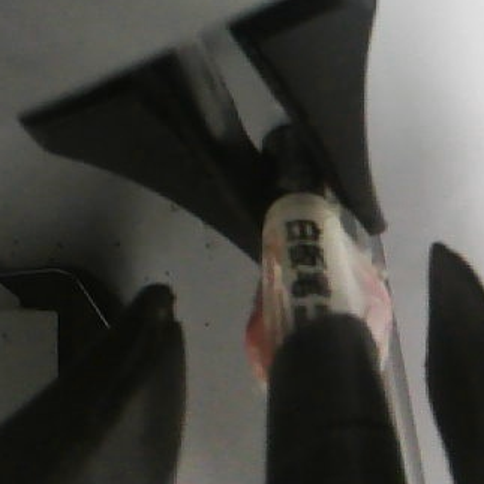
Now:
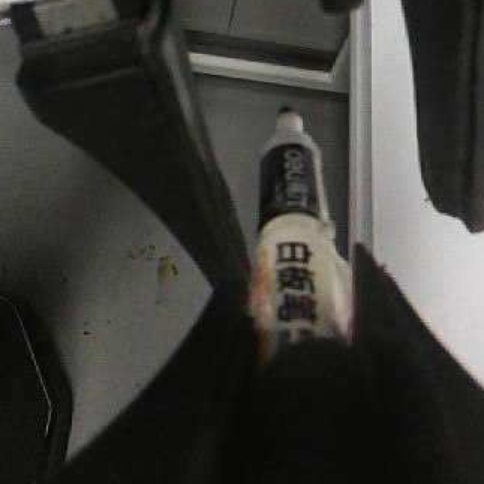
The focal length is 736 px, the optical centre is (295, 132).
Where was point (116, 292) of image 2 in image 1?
[167, 245]
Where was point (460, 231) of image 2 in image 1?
[441, 121]
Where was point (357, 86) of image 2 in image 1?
hidden
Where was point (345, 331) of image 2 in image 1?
on the gripper
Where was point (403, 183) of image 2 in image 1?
[384, 87]
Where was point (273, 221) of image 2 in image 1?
moved
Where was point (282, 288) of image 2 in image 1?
on the gripper
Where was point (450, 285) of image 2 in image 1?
[440, 173]
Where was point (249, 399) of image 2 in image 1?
on the gripper
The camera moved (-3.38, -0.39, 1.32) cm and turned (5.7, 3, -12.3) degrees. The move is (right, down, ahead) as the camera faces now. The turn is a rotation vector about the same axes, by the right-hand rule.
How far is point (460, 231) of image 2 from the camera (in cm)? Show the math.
Match in image 1: (441, 121)
Lens distortion: small
With the camera's turn undone = (441, 121) rotated by (-5.7, -3, 12.3) degrees = (393, 221)
Parallax in x = 393 - 460 = -67 px
Pixels from centre = 393 - 295 = 98 px
Depth = (focal length * move right - pixels from centre * move ahead) / parallax = (736 * (-3.38) - 98 * 1.32) / (-67) = (-2487.68 - 129.36) / (-67) = -2617.04 / (-67) = 39.1 cm
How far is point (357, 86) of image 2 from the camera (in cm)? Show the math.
Match in image 1: hidden, so can't triangulate
Depth by eye ≈ 49.9 cm
